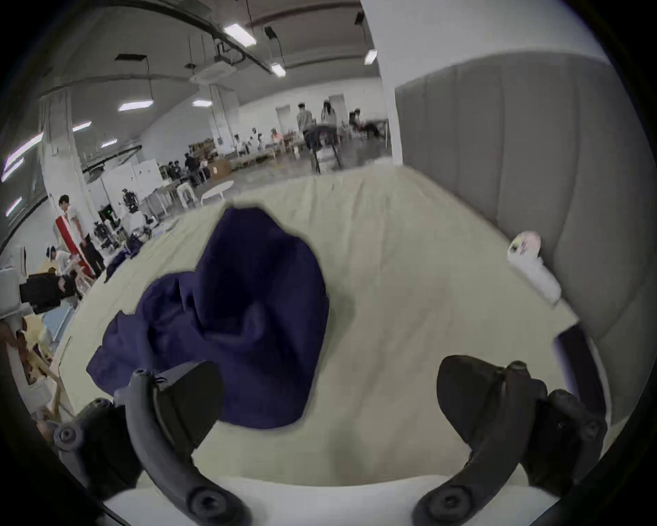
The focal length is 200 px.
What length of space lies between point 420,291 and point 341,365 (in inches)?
5.78

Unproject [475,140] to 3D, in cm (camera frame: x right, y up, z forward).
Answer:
(34.2, 28.5, 31.3)

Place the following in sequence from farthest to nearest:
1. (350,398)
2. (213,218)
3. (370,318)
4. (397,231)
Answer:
(213,218) > (397,231) > (370,318) > (350,398)

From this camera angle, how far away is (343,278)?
11.96 inches

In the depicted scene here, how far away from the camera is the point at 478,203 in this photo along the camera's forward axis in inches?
14.93

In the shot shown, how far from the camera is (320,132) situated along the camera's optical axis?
2.446 m

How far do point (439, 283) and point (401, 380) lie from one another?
0.155 m

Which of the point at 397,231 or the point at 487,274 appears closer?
the point at 487,274

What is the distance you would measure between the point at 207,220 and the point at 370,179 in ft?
2.250

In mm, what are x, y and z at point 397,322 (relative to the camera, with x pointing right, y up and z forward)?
(85, -72, 224)

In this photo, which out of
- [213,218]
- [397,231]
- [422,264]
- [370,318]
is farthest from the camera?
[213,218]

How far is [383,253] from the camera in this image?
33.3 centimetres

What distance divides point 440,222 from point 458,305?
0.231 metres

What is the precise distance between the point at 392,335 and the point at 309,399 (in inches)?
4.60

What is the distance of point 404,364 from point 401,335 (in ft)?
0.119

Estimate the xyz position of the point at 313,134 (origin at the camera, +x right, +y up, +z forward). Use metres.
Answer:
(-0.218, 1.865, 2.456)

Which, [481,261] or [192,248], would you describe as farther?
[192,248]

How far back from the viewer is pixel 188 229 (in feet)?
2.290

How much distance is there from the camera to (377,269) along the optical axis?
0.997 ft

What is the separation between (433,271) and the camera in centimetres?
27.7

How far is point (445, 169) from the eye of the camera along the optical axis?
1.629 ft

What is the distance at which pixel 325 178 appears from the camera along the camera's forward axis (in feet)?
2.692

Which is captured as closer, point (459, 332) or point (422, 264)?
point (459, 332)
